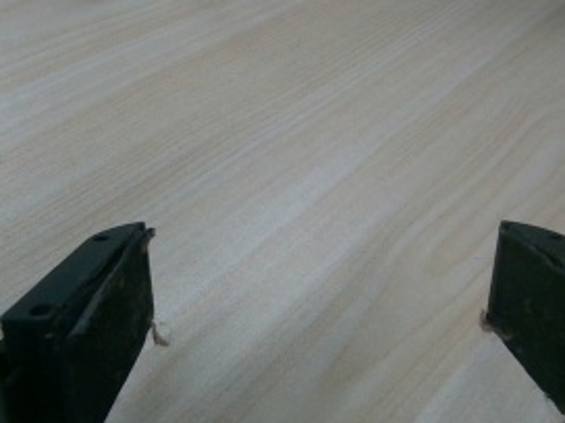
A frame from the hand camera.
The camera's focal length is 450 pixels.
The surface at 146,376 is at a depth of 117mm.
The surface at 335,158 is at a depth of 167mm.
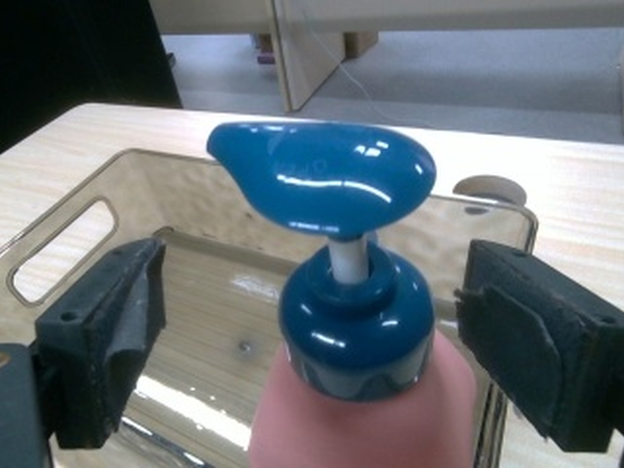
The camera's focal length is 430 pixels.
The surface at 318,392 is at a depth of 107mm.
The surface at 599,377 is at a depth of 71mm.
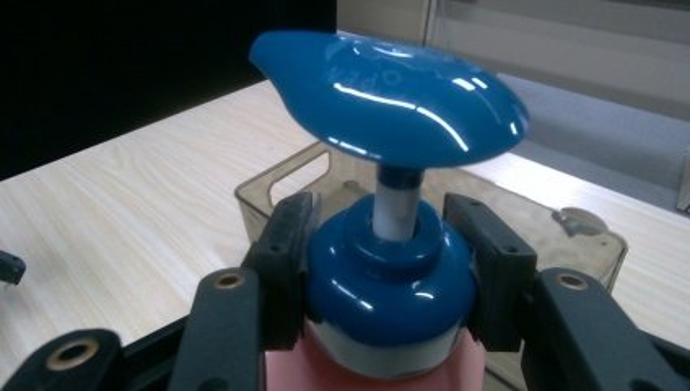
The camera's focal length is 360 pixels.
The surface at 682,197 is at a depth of 1391mm.
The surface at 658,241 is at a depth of 357mm.
